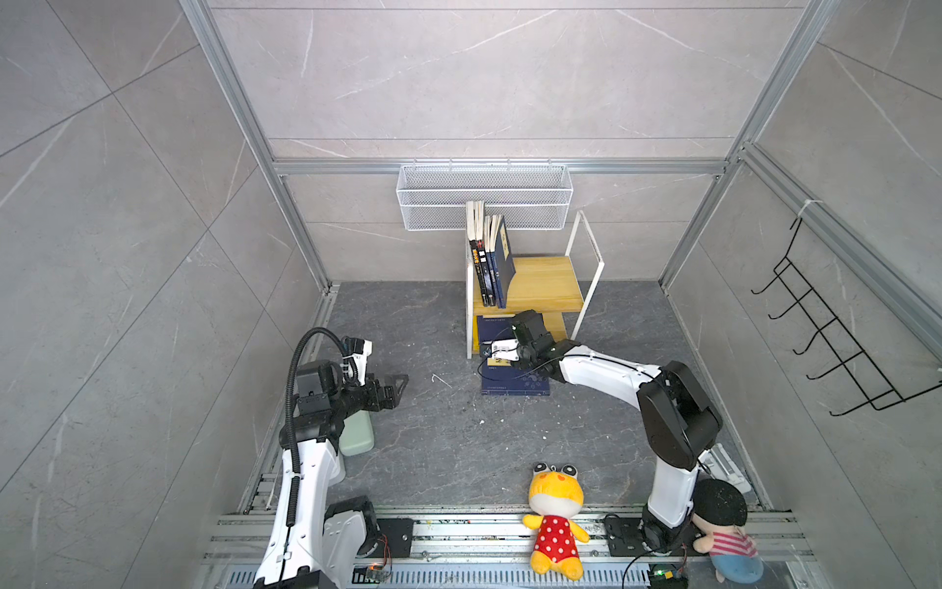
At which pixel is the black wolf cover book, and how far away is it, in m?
(484, 261), 0.777 m
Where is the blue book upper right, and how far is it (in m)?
(491, 222), 0.816 m
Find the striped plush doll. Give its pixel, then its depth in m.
(733, 553), 0.678 m
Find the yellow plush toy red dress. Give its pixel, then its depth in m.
(555, 494), 0.736 m
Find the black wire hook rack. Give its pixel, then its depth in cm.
(879, 394), 59.3 cm
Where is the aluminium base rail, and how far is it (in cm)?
(456, 549), 74.1 cm
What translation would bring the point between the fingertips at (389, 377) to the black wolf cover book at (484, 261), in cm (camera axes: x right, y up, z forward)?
21.3, 25.6, -2.5
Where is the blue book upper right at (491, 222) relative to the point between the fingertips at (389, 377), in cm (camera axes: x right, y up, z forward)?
23.1, 35.0, 1.3
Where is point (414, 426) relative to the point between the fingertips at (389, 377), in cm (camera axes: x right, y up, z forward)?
3.7, -14.3, 10.4
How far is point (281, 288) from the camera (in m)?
1.016
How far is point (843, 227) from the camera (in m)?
0.661
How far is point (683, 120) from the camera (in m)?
0.878
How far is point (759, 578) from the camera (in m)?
0.675
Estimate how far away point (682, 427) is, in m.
0.495
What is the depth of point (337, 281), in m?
1.253
